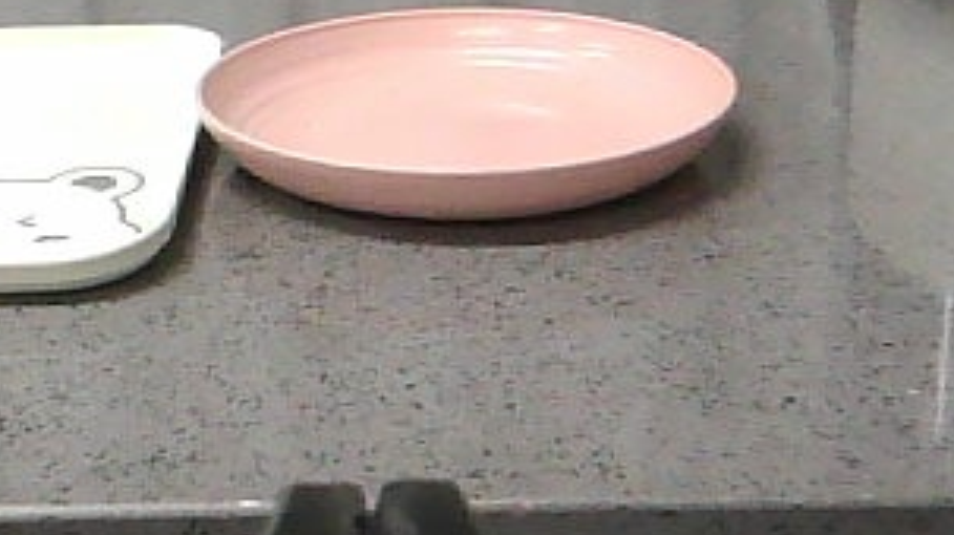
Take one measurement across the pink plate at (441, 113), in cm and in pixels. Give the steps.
True size ≈ 18.6 cm
Edges: (203, 113), (722, 113)
Size in pixels = 722 − 203 = 519 px
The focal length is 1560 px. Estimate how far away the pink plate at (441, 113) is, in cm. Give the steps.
Distance = focal length × true size / size in pixels = 1560 × 18.6 / 519 = 55.9 cm
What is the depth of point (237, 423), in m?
0.398
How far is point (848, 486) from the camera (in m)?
0.363
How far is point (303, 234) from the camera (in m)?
0.510
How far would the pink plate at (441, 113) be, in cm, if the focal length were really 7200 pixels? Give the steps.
Distance = focal length × true size / size in pixels = 7200 × 18.6 / 519 = 258.0 cm
